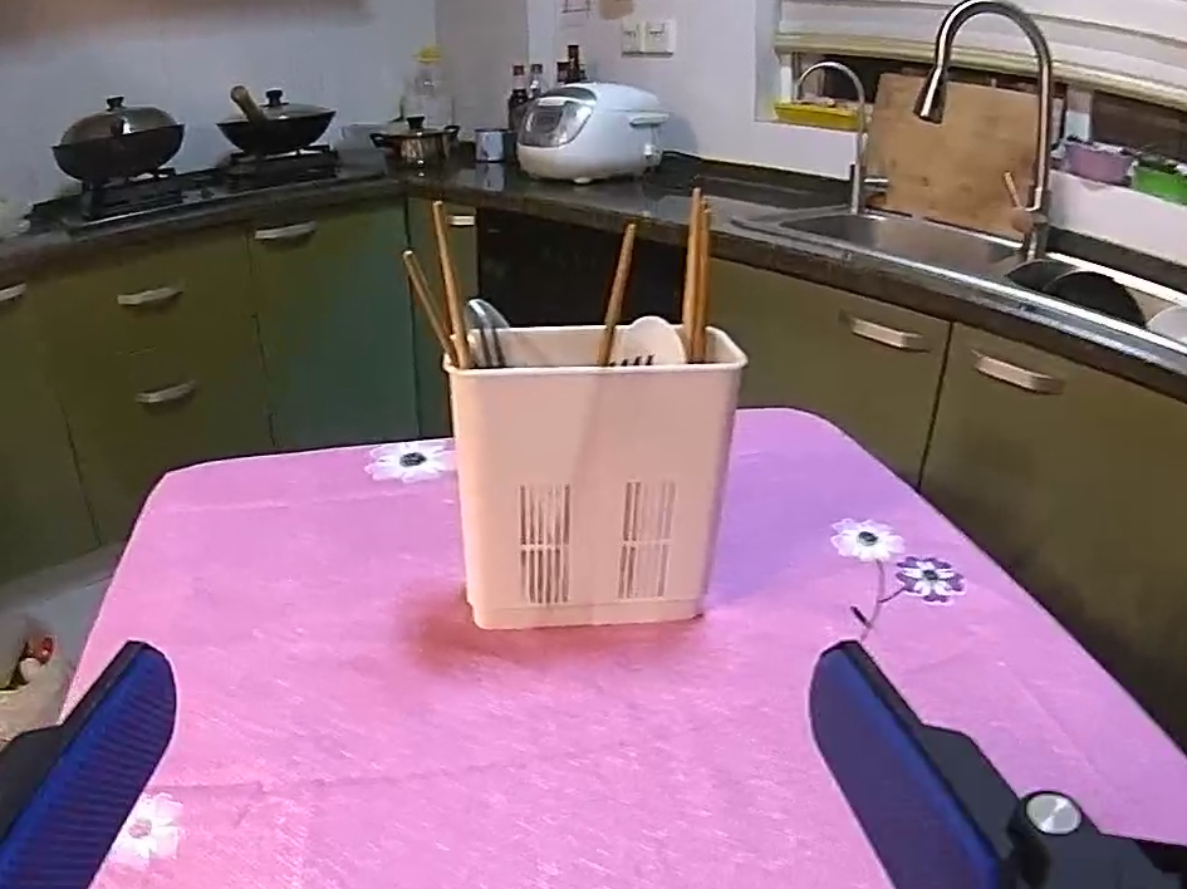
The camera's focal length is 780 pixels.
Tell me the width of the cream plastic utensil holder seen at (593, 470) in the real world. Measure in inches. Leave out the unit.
5.3
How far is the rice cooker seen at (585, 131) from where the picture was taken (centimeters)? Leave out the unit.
148.2
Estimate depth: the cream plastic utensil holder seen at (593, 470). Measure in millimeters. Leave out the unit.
379
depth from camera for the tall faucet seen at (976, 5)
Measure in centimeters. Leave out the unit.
89.3
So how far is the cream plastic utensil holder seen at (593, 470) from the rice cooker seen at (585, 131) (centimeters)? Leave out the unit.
128.2
